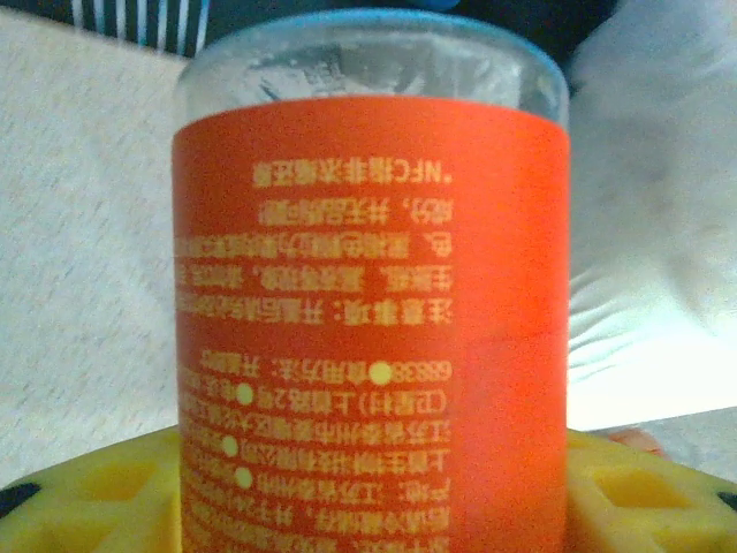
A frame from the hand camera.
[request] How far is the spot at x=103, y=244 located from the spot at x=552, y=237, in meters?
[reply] It comes to 0.367 m.
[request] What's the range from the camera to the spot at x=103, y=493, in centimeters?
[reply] Approximately 7.0 cm.
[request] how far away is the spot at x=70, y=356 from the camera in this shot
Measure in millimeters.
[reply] 300 mm or so.
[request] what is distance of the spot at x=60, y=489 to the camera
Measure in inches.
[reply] The spot at x=60, y=489 sits about 2.5 in away.
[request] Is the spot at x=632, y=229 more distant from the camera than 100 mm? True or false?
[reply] True
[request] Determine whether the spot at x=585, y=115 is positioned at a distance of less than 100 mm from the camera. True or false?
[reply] False
